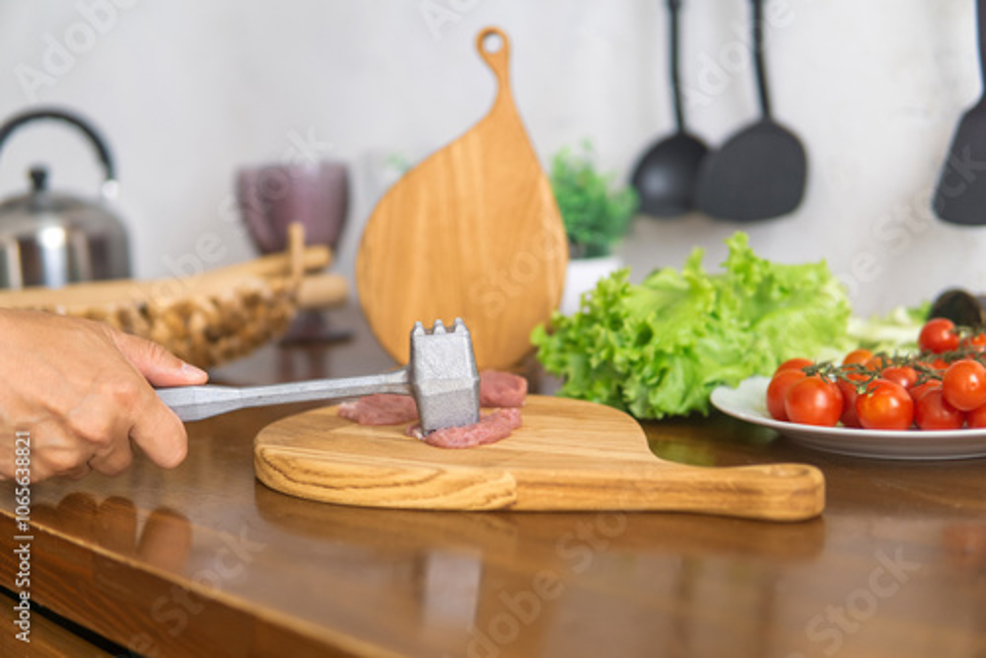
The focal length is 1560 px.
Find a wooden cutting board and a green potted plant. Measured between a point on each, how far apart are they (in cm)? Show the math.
Wooden cutting board: pixel (523, 467), depth ≈ 95.7 cm
Green potted plant: pixel (588, 219), depth ≈ 159.2 cm
Offset in the image plane ≈ 21.2 cm
Depth offset = 159.2 - 95.7 = 63.5 cm
Straight-line distance = √(offset in the image plane² + depth offset²) = √(21.2² + 63.5²) = 66.9 cm
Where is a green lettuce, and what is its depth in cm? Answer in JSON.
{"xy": [693, 331], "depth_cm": 116.2}
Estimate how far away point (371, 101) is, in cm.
212.9
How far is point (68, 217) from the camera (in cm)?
179.9
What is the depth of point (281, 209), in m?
1.873
